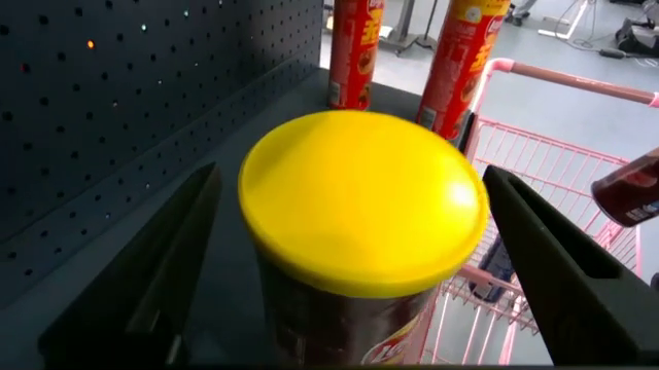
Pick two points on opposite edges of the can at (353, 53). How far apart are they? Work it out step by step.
Physical size ≈ 5.9 cm
Endpoints: (332, 52), (375, 55)
Size in the image = √((375 − 332)² + (55 − 52)²) = 43 px
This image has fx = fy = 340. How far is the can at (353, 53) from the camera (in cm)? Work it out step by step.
Distance from the camera = focal length × physical size ÷ size in the image = 340 × 5.9 ÷ 43 = 46.7 cm
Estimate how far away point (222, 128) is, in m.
0.456
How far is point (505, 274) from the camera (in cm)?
60.4
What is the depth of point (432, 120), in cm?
46.6
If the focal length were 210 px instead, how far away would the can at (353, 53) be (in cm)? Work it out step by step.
Distance from the camera = focal length × physical size ÷ size in the image = 210 × 5.9 ÷ 43 = 28.8 cm
